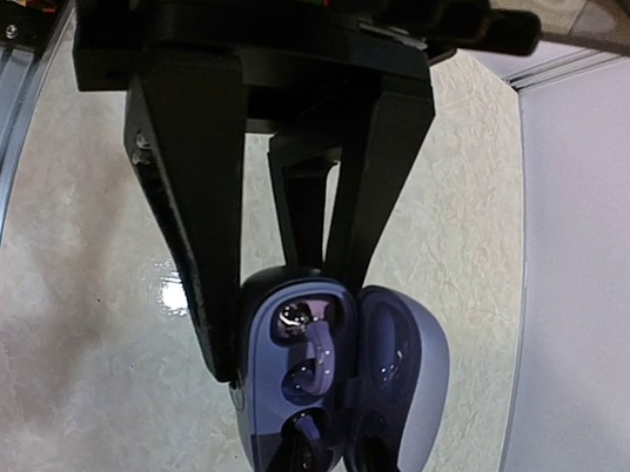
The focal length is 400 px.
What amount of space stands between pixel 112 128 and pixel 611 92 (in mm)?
749

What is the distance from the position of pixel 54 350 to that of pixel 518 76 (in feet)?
2.83

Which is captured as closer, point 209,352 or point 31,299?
point 209,352

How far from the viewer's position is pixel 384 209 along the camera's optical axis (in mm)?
101

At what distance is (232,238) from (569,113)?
0.75 m

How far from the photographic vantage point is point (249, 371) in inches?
3.33

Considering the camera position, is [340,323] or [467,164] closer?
[340,323]

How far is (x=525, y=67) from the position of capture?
2.207 feet

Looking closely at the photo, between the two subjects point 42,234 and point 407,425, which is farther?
point 42,234

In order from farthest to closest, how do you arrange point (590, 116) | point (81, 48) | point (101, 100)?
point (590, 116) > point (101, 100) > point (81, 48)

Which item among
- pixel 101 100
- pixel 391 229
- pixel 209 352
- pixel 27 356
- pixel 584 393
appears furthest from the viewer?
pixel 584 393

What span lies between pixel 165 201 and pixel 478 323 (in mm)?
531

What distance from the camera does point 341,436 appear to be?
97 mm

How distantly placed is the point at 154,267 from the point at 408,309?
0.28 meters

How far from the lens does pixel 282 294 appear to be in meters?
0.08

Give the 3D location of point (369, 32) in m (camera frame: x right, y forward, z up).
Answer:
(0.013, 0.088, 0.049)

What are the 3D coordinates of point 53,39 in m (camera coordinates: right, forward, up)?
(-0.230, 0.272, 0.174)

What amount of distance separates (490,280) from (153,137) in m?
0.58

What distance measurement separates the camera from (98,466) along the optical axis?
10.37 inches

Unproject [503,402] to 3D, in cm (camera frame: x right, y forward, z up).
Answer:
(30.7, 56.5, -27.0)

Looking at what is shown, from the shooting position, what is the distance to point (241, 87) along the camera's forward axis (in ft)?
0.24

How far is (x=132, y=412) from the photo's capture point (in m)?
0.29

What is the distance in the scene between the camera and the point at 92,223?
289 millimetres
